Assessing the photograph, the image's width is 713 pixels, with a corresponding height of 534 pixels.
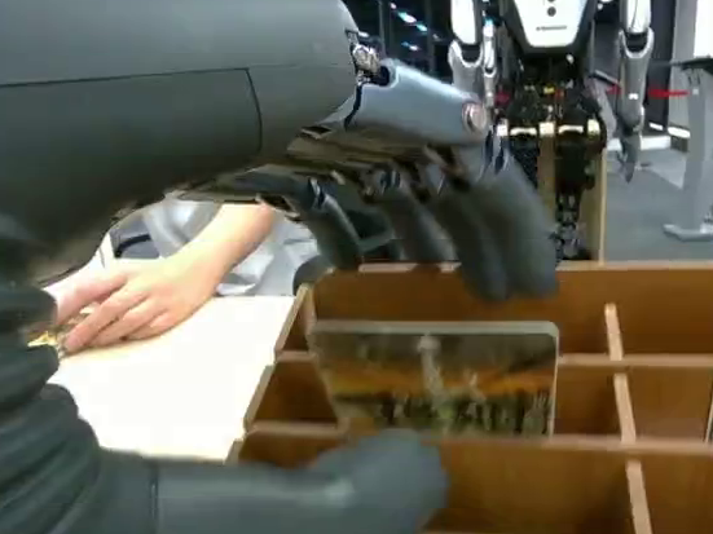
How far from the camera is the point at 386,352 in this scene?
0.369 feet

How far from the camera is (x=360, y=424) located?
130 millimetres

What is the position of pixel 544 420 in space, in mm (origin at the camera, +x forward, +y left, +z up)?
(115, -41, -33)

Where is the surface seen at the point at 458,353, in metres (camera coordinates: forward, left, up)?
(0.108, -0.020, -0.017)

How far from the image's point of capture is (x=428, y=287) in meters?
0.159

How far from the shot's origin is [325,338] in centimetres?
11.4

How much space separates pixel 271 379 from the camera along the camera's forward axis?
15.1 centimetres

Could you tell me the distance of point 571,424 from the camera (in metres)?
0.134

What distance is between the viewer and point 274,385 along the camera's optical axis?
15.3cm

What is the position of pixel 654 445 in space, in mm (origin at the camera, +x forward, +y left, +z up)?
(108, -63, -38)

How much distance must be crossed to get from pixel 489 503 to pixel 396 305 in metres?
0.062

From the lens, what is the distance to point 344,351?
0.379 ft

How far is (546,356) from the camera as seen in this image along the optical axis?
0.103 metres
